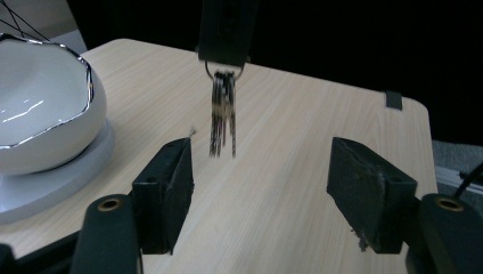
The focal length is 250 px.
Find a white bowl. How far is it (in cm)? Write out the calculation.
Location: (52, 94)
Edges: (53, 42), (53, 167)
Size in the image = 167 − 42 = 125 px
Physical size ≈ 12.2 cm
Distance = focal length × physical size / size in the image = 250 × 12.2 / 125 = 24.4 cm
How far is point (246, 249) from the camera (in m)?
0.197
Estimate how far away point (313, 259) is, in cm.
19.1
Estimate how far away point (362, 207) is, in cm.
7.8
